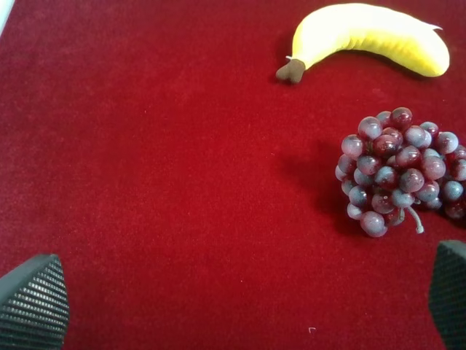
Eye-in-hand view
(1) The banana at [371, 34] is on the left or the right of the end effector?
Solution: Right
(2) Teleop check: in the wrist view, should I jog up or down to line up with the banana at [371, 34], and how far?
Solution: 2.0 centimeters up
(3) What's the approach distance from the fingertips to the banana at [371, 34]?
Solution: About 40.6 centimeters
